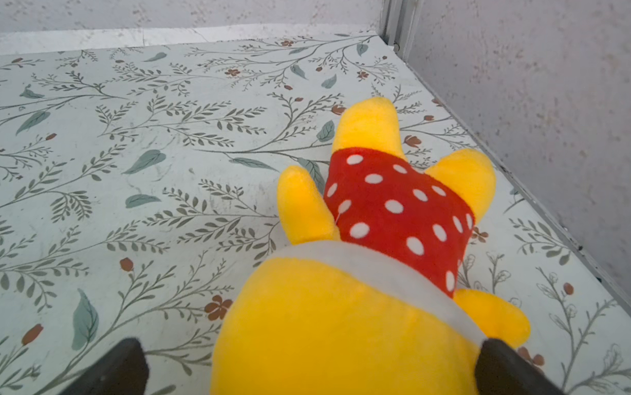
What depth would a depth sensor at the camera report for the yellow plush toy at x=357, y=289? Use a full sentence.

The photo places the yellow plush toy at x=357, y=289 at a depth of 4.4 in.

Is it the case that the point at x=213, y=296 is closer to the camera than the point at x=150, y=0? Reply YES or NO.

YES.

Which of these is closer to the viewer: the point at x=114, y=203 or the point at x=172, y=48? Use a full sentence.

Comparing how far the point at x=114, y=203 and the point at x=172, y=48 are from the camera, the nearer is the point at x=114, y=203.

How far off is the point at x=400, y=201 from whoever took this picture? Answer in a sentence.

The camera's distance to the point at x=400, y=201 comes out to 7.6 in.

distance from camera to the point at x=235, y=9? Use a full sentence.

From the lens, the point at x=235, y=9 is about 16.6 in away.

Let me know whether the point at x=486, y=21 is farther from the camera than 6.9 in. Reply YES or NO.

YES.

